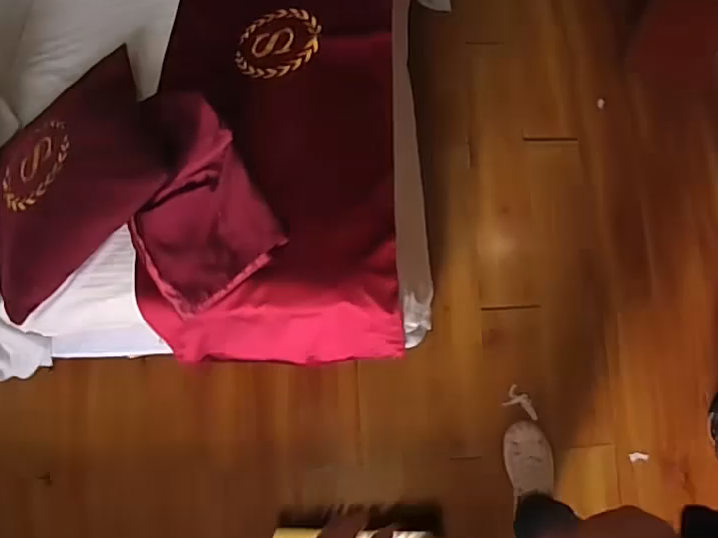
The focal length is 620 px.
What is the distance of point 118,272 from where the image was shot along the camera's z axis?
1.14m

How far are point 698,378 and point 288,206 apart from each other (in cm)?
103.3

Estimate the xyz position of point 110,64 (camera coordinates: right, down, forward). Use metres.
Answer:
(-0.560, -0.441, 1.216)

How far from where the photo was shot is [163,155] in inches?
43.55

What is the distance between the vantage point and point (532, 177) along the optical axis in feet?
5.08

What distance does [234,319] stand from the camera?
1.13m

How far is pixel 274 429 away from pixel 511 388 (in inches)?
22.79

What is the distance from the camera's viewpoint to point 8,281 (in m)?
1.13

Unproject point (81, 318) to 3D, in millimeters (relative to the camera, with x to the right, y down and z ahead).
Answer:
(-602, 89, 1220)

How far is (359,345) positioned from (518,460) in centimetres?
43.6

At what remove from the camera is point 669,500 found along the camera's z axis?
3.993ft

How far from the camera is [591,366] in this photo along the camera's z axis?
4.497 feet

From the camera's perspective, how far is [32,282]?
113.1cm

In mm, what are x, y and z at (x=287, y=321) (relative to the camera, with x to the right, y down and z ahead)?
(-133, 94, 1136)

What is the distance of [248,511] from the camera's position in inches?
54.53
